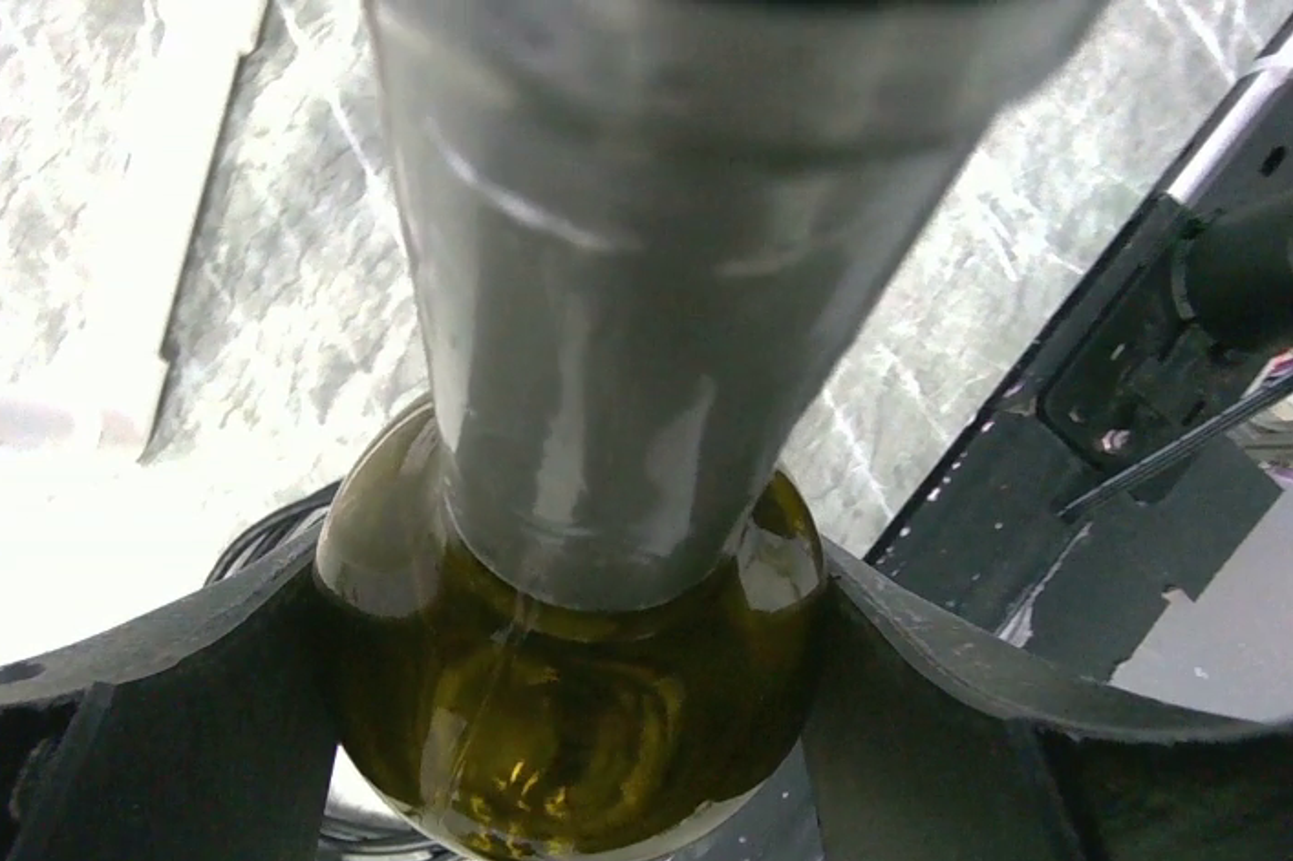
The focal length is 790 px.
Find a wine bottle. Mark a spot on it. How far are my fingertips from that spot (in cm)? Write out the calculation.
Where the fingertips would meet: pixel (581, 536), depth ≈ 14.9 cm
Wine bottle: pixel (575, 715), depth ≈ 9.0 cm
Ahead = object depth - fingertip depth = 9.0 - 14.9 = -5.9 cm
Right of the fingertips ≈ 0.2 cm
Down from the fingertips ≈ 1.3 cm
Straight-line distance = √(ahead² + right² + down²) = √((-5.9)² + 0.2² + 1.3²) = 6.0 cm
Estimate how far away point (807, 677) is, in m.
0.109
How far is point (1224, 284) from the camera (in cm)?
31.2
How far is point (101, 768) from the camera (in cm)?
6.6
